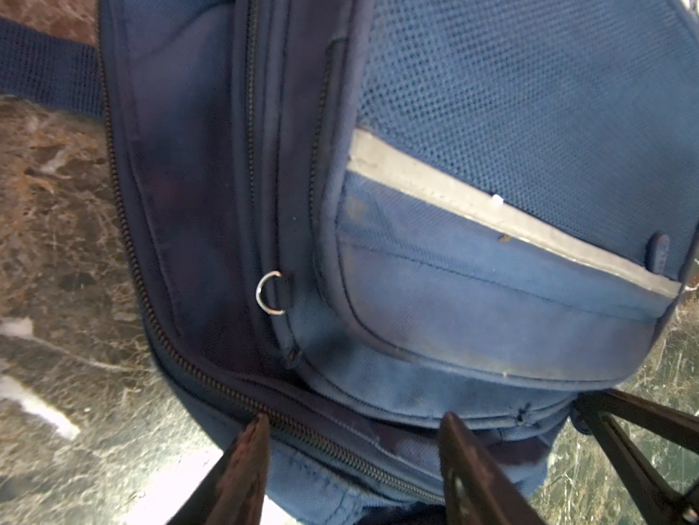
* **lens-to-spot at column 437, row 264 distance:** 0.101 m.
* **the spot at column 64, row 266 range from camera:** 0.113 m.
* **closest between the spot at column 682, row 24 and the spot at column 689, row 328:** The spot at column 682, row 24.
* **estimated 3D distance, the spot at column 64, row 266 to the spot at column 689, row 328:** 0.638 m.
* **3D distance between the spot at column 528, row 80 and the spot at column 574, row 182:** 0.048 m.
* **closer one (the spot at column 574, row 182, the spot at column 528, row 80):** The spot at column 528, row 80.
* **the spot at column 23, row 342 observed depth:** 0.109 m.
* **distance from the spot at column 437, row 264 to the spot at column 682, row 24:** 0.175 m.
